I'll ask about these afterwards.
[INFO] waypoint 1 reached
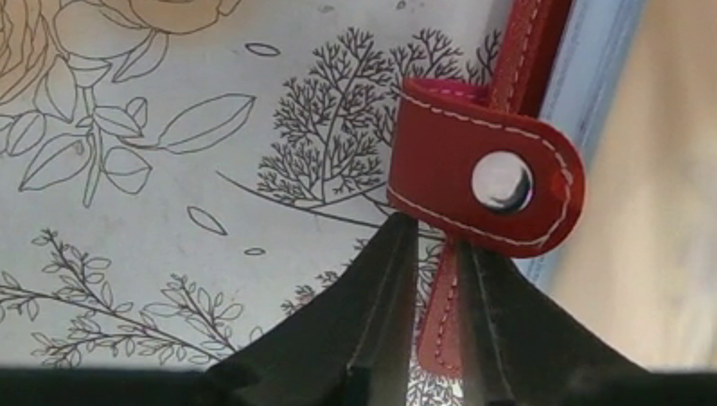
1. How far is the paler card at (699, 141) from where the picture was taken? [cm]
13.0cm
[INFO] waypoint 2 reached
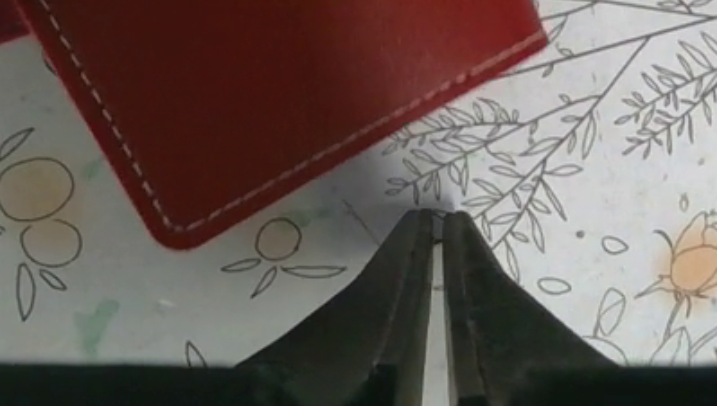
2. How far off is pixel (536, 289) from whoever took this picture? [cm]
15.9cm
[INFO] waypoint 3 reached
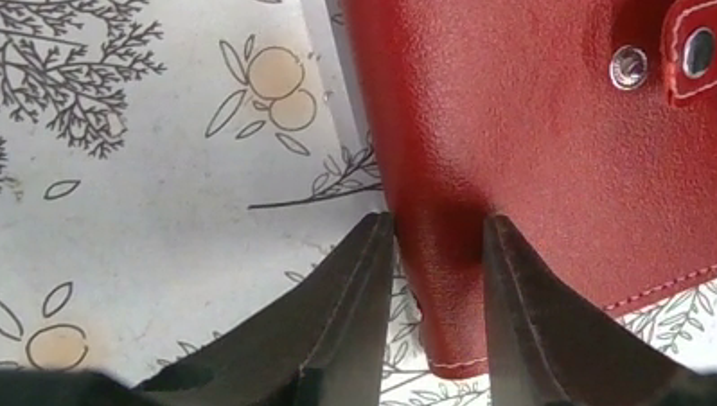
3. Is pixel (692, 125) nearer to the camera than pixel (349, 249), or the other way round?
pixel (349, 249)
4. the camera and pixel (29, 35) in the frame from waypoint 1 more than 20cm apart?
no
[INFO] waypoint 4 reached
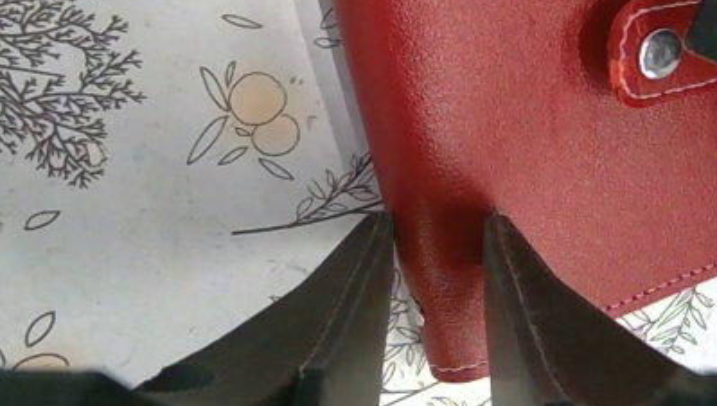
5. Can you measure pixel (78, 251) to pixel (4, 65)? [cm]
3.3cm
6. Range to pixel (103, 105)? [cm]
13.4cm
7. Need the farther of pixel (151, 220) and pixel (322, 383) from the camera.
pixel (151, 220)
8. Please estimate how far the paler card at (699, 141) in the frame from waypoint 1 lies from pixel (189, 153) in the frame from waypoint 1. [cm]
9.4cm
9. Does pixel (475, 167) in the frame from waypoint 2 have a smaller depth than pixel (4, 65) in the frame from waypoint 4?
no
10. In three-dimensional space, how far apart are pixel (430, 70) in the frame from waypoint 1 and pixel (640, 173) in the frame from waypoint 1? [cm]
4.2cm
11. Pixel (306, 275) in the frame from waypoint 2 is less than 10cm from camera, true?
no
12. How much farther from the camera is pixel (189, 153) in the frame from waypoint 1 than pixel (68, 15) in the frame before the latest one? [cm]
2.2cm
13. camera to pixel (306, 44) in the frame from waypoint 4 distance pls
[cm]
14.1cm
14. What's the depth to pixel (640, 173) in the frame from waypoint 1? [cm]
13.4cm
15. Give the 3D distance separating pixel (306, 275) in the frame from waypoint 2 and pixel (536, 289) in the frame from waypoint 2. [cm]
4.7cm
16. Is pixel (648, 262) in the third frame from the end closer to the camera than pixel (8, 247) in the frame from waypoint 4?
no
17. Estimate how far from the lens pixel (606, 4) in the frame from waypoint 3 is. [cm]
13.7cm
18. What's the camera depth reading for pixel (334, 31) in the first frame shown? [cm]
13.8cm
